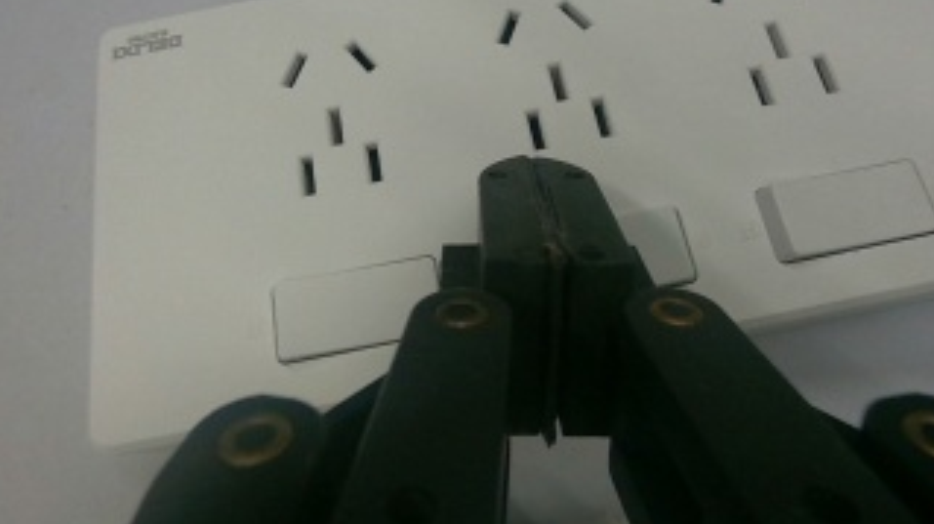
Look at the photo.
The switch near (859, 209) measures 1.3 cm across.
The real-world length of the switch near (859, 209) comes to approximately 2.9 cm.
The white power strip near (762, 57) and the switch near (859, 209) sit about 3.3 cm from each other.
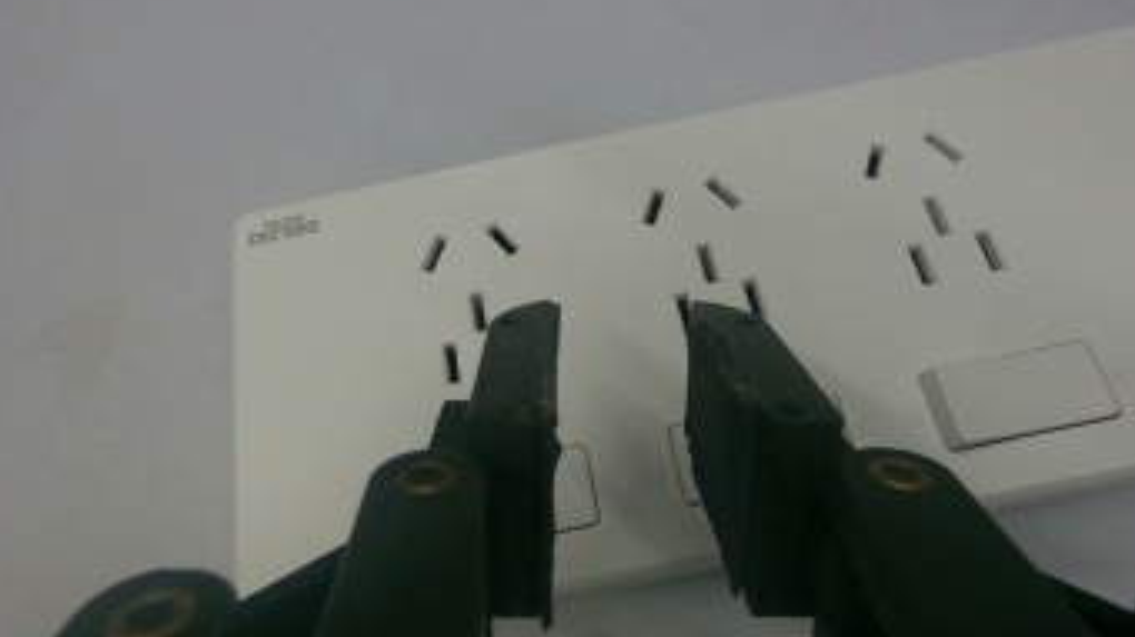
The switch near (1036, 391) and the white power strip near (979, 221) sit about 3.3 cm from each other.
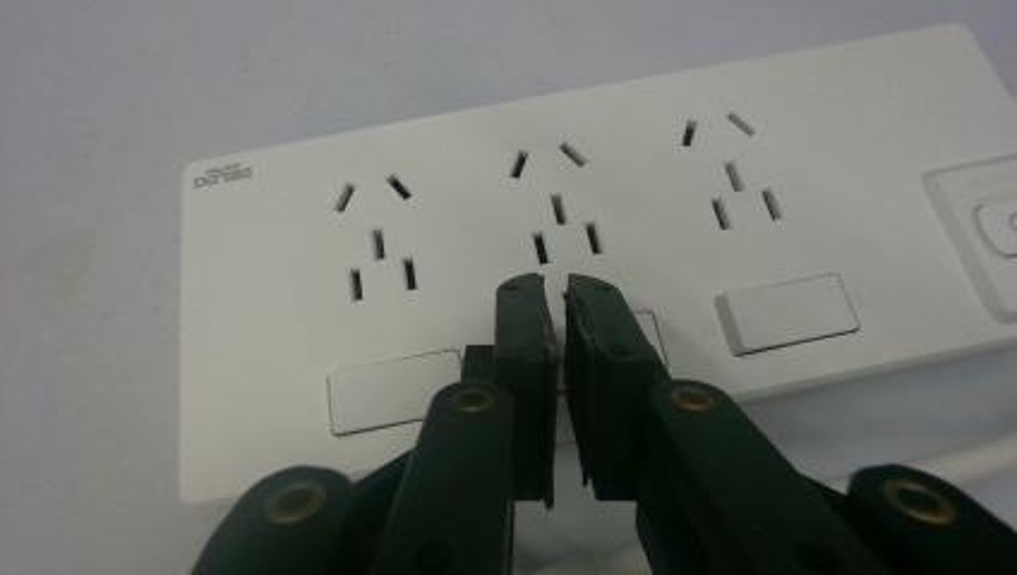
The white power strip near (778, 190) and the switch near (792, 312) sit about 3.1 cm from each other.
